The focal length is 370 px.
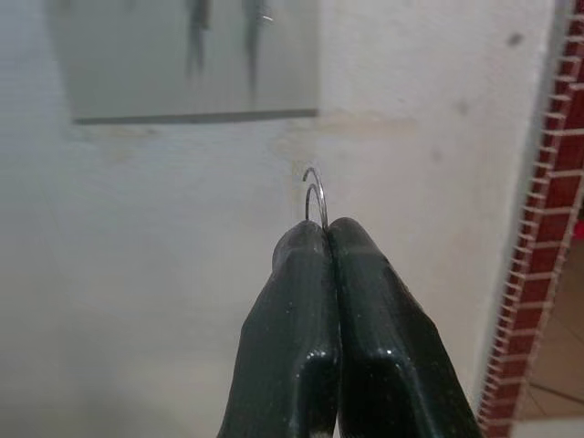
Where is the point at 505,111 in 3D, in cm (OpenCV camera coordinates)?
(27.3, -12.9, 47.0)

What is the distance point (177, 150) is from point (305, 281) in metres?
0.447

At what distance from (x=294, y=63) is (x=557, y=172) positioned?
14.21 inches

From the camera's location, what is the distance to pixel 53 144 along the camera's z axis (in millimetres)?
475

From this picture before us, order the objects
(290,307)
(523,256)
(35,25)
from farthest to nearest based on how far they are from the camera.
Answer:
(523,256) → (35,25) → (290,307)

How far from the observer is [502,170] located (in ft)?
1.645

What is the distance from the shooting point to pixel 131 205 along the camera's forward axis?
0.509 m

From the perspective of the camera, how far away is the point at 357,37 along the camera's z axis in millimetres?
424

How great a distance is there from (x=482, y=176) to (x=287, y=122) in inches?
10.78

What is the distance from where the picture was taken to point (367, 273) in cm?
6.8

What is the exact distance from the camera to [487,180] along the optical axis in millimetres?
506

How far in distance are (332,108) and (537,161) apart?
11.02 inches

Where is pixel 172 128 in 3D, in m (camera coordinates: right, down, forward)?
(-0.147, -0.107, 0.465)

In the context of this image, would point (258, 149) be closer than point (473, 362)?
Yes

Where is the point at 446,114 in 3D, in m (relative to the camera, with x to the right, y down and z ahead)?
(0.196, -0.125, 0.467)

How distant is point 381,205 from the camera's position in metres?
0.513

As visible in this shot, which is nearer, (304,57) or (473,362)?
(304,57)

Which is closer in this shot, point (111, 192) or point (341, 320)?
point (341, 320)

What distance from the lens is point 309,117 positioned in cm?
45.9

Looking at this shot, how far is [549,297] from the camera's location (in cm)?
55.9

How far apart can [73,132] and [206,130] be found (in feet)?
0.552

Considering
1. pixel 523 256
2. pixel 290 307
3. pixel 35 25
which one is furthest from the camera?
pixel 523 256
